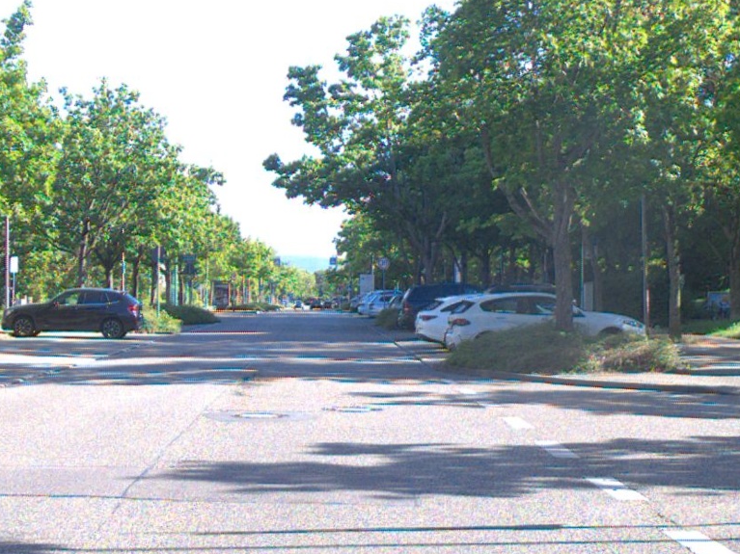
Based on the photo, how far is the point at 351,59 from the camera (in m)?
67.2

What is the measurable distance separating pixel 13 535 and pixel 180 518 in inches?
49.5

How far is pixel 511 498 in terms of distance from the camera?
11.6 m

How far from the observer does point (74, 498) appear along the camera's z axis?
1149 centimetres

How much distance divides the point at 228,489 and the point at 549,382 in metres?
16.1

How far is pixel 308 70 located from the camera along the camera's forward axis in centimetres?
6493

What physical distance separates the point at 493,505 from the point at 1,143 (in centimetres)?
3474

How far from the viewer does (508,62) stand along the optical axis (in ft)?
91.9

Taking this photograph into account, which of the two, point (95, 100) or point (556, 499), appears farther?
point (95, 100)

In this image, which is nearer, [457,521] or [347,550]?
[347,550]

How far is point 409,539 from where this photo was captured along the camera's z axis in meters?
9.62

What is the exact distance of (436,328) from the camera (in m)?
39.5

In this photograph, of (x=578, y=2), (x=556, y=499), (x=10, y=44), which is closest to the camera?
(x=556, y=499)

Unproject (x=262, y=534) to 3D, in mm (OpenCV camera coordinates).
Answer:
(-678, 1551, 9833)

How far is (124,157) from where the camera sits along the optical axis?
78.0m

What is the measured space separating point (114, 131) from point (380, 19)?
57.0ft

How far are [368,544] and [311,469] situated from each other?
3.95 meters

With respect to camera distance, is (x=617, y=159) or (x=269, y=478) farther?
(x=617, y=159)

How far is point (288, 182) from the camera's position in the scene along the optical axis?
65723 millimetres

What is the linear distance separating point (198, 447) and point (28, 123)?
3311 cm

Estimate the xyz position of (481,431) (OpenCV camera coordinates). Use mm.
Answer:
(1227, 1613, 17041)

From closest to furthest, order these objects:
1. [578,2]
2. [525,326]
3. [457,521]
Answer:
[457,521]
[578,2]
[525,326]

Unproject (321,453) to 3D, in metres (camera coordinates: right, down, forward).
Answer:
(-0.45, 1.57, 14.47)
